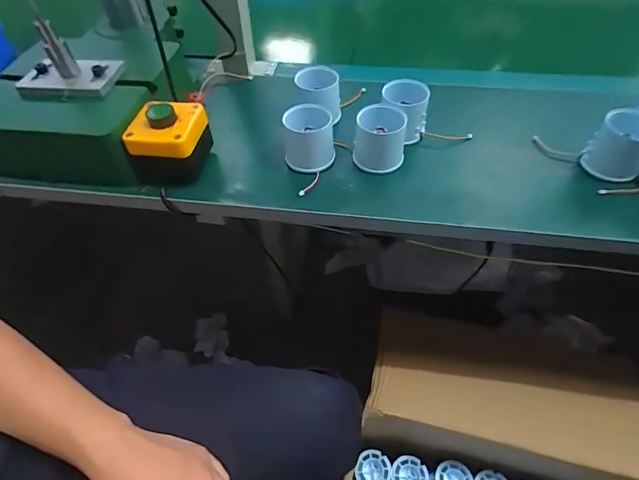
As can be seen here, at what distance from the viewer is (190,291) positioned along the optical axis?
43.35 inches

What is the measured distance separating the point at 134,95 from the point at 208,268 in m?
0.69

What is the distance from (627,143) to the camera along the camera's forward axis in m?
0.39

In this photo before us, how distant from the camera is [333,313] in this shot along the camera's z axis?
1.07m

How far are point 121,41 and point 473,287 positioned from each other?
1.05 metres

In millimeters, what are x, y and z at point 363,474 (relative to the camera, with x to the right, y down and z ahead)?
(67, 362, 617)

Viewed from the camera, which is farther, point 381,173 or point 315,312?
point 315,312

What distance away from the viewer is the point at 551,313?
3.737ft

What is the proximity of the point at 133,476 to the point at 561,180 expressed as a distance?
0.49m

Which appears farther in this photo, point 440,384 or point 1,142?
point 440,384

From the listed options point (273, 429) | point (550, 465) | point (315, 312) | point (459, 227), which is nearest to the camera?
point (459, 227)

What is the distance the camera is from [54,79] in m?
0.44

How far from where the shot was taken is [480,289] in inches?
46.61

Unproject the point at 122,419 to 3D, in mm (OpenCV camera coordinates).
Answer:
(-187, 170, 380)

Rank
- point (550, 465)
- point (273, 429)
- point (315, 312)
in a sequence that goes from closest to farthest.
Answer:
point (273, 429), point (550, 465), point (315, 312)

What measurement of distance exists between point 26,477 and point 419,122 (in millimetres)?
524

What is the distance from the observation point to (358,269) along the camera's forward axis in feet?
4.19

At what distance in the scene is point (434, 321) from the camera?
70.6 cm

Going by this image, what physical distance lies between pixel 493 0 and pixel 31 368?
946 millimetres

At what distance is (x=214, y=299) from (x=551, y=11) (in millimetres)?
1072

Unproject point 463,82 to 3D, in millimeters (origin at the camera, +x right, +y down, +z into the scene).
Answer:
(198, -216, 549)

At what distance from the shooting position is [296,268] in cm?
115.0

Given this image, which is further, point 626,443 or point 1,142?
point 626,443
